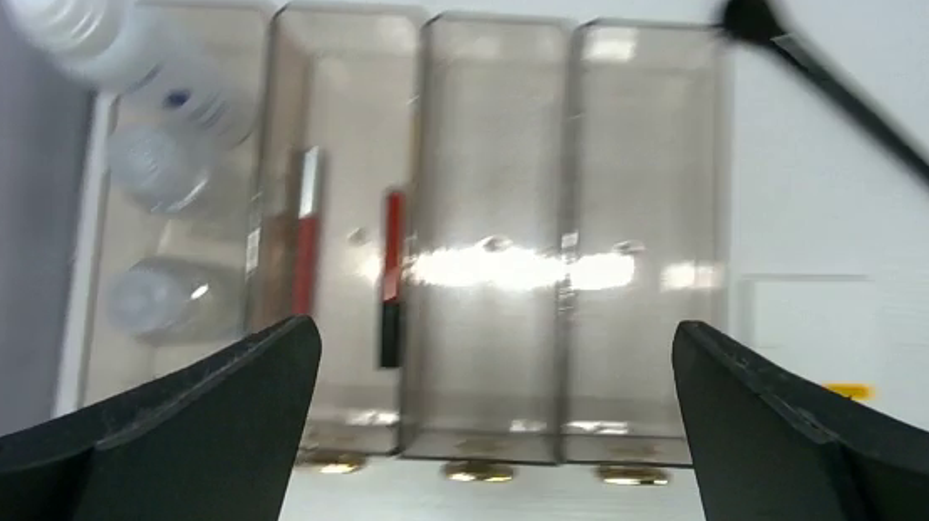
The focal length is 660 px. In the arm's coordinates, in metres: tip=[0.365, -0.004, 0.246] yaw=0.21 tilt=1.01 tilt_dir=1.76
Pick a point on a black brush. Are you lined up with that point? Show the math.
Black brush: at (752, 20)
Where the gripper would land if lowered straight down: (496, 334)
Offset right in the picture ≈ 0.150 m
Offset up in the picture ≈ 0.186 m
Picture right, in the arm's axes = (cos(yaw), sin(yaw)) = (cos(0.21), sin(0.21)) = (0.978, 0.208)
Picture up, in the arm's axes = (-sin(yaw), cos(yaw)) = (-0.208, 0.978)
Move = offset right · picture right + offset up · picture up = 0.150 · (0.978, 0.208) + 0.186 · (-0.208, 0.978) = (0.108, 0.213) m
Goal = tip + move = (0.365, -0.004) + (0.108, 0.213) = (0.473, 0.209) m
Distance to move = √(0.108² + 0.213²) = 0.239 m
Lined up (within 0.02 m)? 0.239 ≥ 0.02, so no
